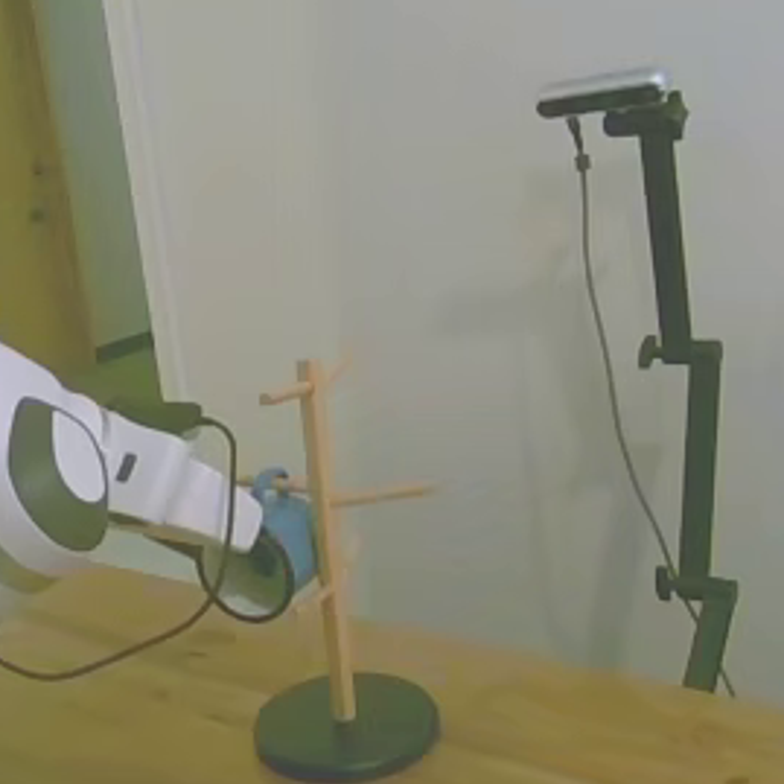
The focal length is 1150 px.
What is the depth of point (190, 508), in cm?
79.2
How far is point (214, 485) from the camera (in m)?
0.80
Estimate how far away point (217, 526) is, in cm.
80.1
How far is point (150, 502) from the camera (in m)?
0.78
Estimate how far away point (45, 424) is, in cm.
71.3
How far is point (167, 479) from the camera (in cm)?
78.0
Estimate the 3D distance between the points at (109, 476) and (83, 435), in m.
0.06
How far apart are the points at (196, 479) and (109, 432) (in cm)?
6.9
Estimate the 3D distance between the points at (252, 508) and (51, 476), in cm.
18.5
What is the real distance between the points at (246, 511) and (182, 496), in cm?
5.2
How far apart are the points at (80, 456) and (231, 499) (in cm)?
13.3
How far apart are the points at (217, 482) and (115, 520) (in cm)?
7.6
